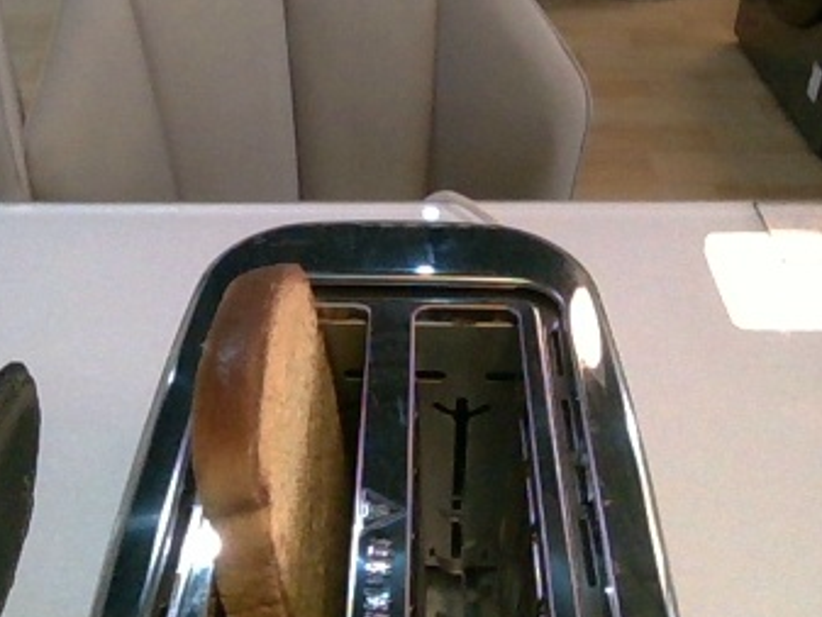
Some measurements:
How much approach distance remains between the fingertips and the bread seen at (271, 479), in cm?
Around 9.7 cm forward.
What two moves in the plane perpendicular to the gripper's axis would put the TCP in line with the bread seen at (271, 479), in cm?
It's 2.9 cm to the left and 11.5 cm down in the gripper's frame.
